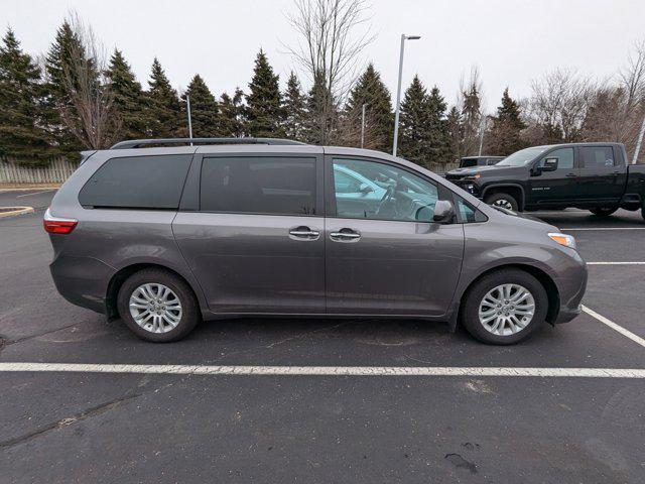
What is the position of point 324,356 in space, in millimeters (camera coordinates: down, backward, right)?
(1022, -3082, 14)

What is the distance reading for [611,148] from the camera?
8180 millimetres

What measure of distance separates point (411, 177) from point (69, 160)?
29.5 meters

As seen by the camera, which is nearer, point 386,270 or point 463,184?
point 386,270

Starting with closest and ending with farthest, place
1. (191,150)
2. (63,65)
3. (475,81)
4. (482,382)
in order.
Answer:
(482,382), (191,150), (63,65), (475,81)

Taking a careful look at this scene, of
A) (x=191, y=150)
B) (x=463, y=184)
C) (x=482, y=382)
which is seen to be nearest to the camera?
(x=482, y=382)

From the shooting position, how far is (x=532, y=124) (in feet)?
125

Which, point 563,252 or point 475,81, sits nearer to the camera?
point 563,252

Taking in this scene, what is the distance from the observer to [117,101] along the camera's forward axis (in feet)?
83.3

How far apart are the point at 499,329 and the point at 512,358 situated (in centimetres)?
28

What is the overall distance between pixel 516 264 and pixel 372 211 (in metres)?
1.39

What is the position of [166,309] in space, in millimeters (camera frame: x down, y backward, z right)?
(631, -3248, -1467)

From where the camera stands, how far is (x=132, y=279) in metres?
3.20

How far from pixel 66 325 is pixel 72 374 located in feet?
3.59

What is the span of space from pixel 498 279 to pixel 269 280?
2066 millimetres

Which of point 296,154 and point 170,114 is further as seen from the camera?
point 170,114

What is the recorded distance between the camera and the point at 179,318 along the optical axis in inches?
129

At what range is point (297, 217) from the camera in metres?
3.04

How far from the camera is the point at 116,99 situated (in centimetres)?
2520

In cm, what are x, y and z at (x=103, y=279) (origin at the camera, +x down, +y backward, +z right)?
(35, -316, -201)

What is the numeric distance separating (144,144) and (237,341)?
7.23ft

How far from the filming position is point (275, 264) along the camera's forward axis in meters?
3.07

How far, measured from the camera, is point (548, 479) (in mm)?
1899
